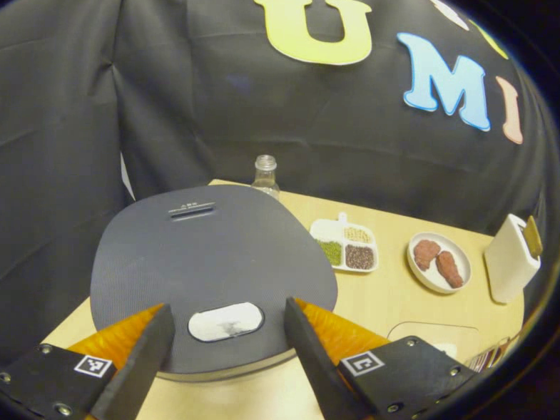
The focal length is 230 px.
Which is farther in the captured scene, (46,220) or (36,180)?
(46,220)

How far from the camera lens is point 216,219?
25.3 centimetres

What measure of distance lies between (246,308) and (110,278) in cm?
13.4

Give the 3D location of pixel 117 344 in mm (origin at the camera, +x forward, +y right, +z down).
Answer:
(74, -77, 80)

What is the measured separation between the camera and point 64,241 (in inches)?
20.21

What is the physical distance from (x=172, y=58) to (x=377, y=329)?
37.36 inches

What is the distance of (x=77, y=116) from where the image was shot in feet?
1.481

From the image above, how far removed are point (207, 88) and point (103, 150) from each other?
444 mm

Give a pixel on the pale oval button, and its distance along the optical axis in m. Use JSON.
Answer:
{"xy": [225, 321], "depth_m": 0.152}

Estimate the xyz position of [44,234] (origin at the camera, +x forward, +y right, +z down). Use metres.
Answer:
(0.432, -0.747, 0.097)

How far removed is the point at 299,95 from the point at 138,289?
628 mm

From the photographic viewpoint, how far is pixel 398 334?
1.088 feet

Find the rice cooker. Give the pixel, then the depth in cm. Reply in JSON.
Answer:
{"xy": [210, 261], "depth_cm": 20.2}

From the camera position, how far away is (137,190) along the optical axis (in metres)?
0.821

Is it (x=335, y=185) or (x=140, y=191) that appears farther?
(x=140, y=191)

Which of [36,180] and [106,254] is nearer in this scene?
[106,254]

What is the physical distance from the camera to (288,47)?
1.582 ft

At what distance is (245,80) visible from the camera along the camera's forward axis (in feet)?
1.799

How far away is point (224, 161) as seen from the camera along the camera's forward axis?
0.708m
